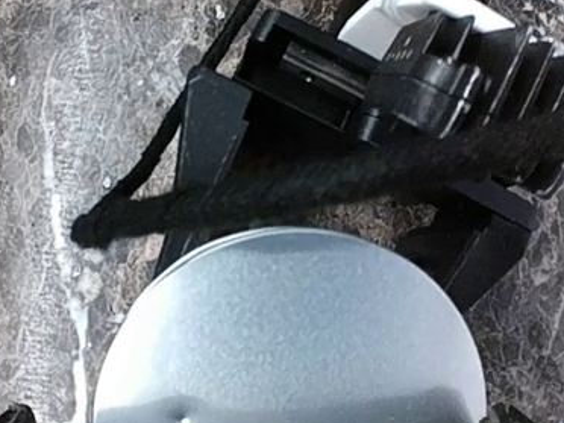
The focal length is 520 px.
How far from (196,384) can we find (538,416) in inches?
7.67

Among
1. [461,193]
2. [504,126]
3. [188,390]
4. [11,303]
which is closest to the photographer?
[504,126]

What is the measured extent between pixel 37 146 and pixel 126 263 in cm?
6.8

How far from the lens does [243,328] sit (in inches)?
4.03

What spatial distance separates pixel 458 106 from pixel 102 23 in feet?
0.662

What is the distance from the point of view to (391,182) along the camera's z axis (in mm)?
75

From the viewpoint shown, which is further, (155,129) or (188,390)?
(155,129)

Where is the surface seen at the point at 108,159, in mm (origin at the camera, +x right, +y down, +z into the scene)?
(-76, -22, 217)

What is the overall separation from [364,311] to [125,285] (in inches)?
5.20

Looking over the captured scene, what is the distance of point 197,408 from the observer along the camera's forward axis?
0.098 metres

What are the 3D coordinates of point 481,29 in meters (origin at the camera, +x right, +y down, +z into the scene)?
(0.039, -0.035, 0.092)

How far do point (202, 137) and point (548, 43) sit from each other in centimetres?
9.8

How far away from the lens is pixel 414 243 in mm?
195

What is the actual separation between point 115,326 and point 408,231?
132 millimetres

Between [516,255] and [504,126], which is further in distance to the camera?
[516,255]

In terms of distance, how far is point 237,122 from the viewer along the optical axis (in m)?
0.147

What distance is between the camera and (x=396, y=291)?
0.356 ft

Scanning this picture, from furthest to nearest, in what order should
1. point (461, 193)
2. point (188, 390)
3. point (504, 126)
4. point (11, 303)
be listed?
point (11, 303)
point (461, 193)
point (188, 390)
point (504, 126)

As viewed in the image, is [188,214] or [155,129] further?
[155,129]

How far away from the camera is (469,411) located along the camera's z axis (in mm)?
106

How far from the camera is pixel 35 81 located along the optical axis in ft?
0.720

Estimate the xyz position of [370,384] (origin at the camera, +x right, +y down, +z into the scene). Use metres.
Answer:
(0.019, 0.036, 0.104)

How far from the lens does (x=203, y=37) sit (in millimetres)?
231
